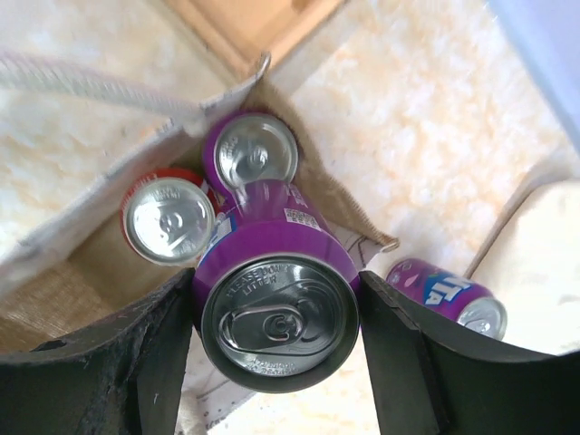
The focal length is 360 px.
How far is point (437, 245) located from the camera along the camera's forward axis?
16.20 inches

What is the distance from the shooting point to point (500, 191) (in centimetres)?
42.3

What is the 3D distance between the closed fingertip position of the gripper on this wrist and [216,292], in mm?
43

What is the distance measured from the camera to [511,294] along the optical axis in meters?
0.398

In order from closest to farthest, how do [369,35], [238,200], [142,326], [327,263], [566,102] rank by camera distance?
[142,326], [327,263], [238,200], [369,35], [566,102]

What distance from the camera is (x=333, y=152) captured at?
361mm

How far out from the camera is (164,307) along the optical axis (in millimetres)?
104

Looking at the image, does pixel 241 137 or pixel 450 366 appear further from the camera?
pixel 241 137

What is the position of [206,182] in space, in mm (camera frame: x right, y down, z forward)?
(-56, -25, 236)

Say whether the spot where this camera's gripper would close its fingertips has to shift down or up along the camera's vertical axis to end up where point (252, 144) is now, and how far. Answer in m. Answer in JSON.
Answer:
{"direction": "up", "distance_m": 0.067}

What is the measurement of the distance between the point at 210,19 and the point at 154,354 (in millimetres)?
336

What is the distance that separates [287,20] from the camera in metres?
0.321

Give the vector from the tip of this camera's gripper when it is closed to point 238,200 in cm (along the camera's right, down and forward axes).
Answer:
(-1.9, -2.9, 0.7)

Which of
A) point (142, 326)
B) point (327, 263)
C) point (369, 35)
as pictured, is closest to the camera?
point (142, 326)

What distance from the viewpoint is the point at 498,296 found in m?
0.399

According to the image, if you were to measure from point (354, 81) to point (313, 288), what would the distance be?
296 mm

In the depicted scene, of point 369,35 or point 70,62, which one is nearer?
point 70,62

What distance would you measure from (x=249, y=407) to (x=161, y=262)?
180 millimetres

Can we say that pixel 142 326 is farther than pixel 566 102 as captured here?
No

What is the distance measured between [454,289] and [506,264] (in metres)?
0.140

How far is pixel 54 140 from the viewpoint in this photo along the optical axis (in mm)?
294

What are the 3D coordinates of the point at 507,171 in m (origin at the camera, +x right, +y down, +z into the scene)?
(0.260, -0.058, 0.421)

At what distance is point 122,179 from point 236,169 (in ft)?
0.228

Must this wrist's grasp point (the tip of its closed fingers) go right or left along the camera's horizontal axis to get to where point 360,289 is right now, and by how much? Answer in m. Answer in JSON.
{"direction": "right", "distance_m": 0.029}

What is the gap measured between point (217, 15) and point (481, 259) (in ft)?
1.297

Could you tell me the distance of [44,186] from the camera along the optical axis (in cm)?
29.8

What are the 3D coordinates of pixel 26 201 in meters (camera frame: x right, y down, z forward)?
(-0.222, -0.016, 0.296)
